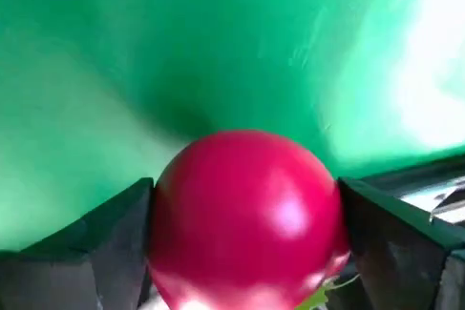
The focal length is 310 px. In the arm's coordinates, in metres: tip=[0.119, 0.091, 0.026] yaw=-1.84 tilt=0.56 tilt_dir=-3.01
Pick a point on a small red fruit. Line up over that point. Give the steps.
Small red fruit: pixel (244, 219)
Spot straight below the gripper: (254, 189)
Gap right in the picture ≈ -0.010 m
Gap up in the picture ≈ 0.019 m (measured parallel to the ground, though from here the point appears below the landing spot)
Picture right, in the arm's axes = (cos(yaw), sin(yaw)) = (cos(-1.84), sin(-1.84)) = (-0.266, -0.964)
Picture up, in the arm's axes = (-sin(yaw), cos(yaw)) = (0.964, -0.266)
Move = gap right × picture right + gap up × picture up = -0.010 × (-0.266, -0.964) + 0.019 × (0.964, -0.266) = (0.021, 0.005) m
Goal = tip + move = (0.119, 0.091) + (0.021, 0.005) = (0.140, 0.096) m
Length of the move = √(0.021² + 0.005²) = 0.022 m
Lined up before moving (within 0.02 m)? 0.022 ≥ 0.02, so no
